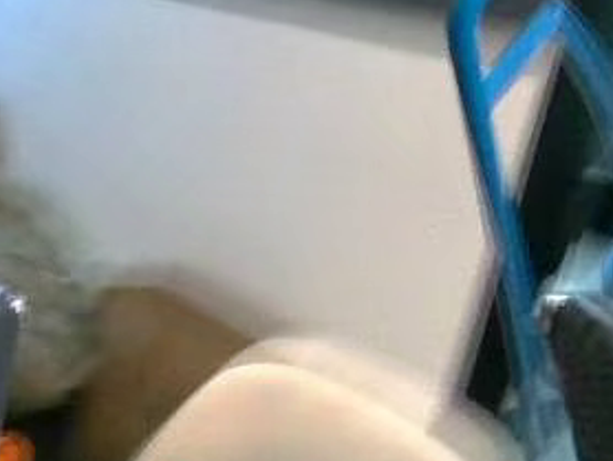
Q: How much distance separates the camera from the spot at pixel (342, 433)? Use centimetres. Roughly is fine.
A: The depth is 66 cm.
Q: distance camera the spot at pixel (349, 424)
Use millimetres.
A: It's about 665 mm away.
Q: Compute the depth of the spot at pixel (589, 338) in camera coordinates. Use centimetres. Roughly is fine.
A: Approximately 10 cm.
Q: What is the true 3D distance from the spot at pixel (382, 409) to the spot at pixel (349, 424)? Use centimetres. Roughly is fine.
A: Best guess: 3 cm.
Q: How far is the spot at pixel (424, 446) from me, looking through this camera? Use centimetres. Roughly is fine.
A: The spot at pixel (424, 446) sits about 62 cm away.
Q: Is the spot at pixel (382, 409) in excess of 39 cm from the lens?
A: Yep.
